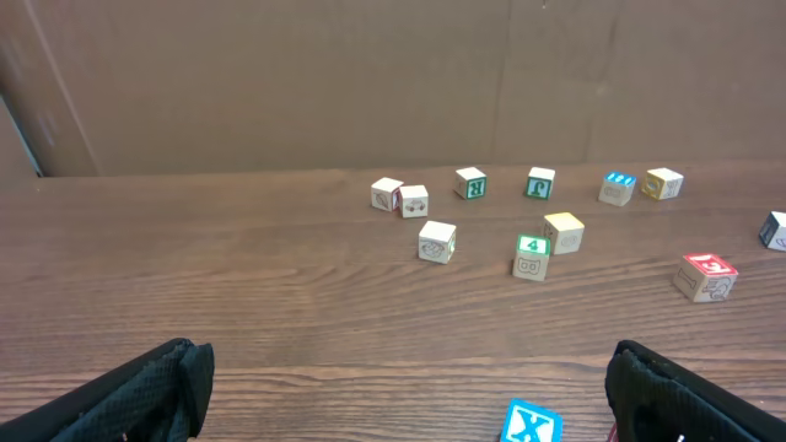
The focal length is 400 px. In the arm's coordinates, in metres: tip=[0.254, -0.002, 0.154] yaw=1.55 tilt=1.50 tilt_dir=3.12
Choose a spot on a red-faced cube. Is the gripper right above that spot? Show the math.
Red-faced cube: at (705, 276)
Where the gripper would land: below the image
Gap right in the image ≈ 0.263 m
Gap up in the image ≈ 0.200 m
Image right, in the arm's axes = (cos(yaw), sin(yaw)) = (cos(1.55), sin(1.55)) = (0.021, 1.000)
Image up, in the arm's axes = (-sin(yaw), cos(yaw)) = (-1.000, 0.021)
Move = gap right × image right + gap up × image up = 0.263 × (0.021, 1.000) + 0.200 × (-1.000, 0.021) = (-0.194, 0.267) m
Target = tip + move = (0.254, -0.002) + (-0.194, 0.267) = (0.060, 0.265) m
Length of the move = √((-0.194)² + 0.267²) = 0.330 m
Lined up (within 0.02 m)? 0.330 ≥ 0.02, so no
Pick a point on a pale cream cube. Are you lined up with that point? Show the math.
Pale cream cube: at (437, 232)
Where the gripper would land: below the image
Gap right in the image ≈ 0.043 m
Gap up in the image ≈ 0.272 m
Image right, in the arm's axes = (cos(yaw), sin(yaw)) = (cos(1.55), sin(1.55)) = (0.021, 1.000)
Image up, in the arm's axes = (-sin(yaw), cos(yaw)) = (-1.000, 0.021)
Move = gap right × image right + gap up × image up = 0.043 × (0.021, 1.000) + 0.272 × (-1.000, 0.021) = (-0.271, 0.049) m
Target = tip + move = (0.254, -0.002) + (-0.271, 0.049) = (-0.017, 0.047) m
Length of the move = √((-0.271)² + 0.049²) = 0.275 m
Lined up (within 0.02 m)? 0.275 ≥ 0.02, so no
